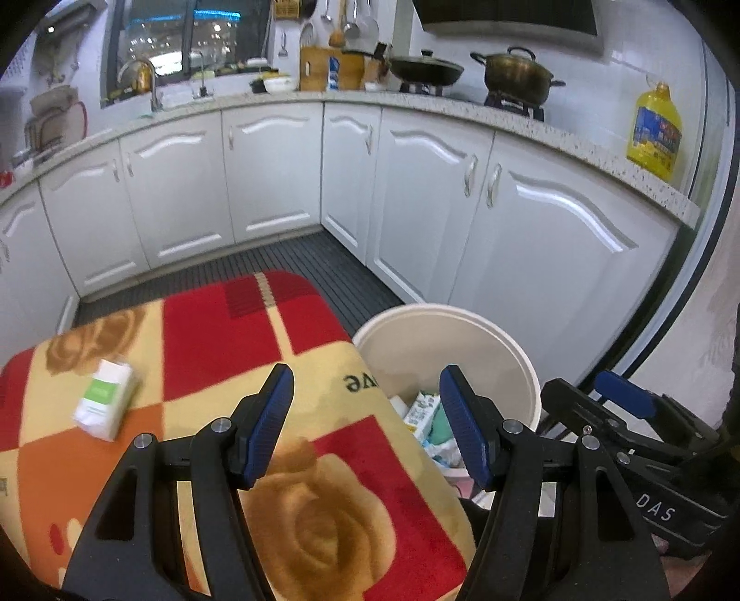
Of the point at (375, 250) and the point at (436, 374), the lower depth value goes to the point at (436, 374).
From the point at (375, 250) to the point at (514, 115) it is 29.6 inches.
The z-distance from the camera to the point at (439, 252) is 31.7 inches.
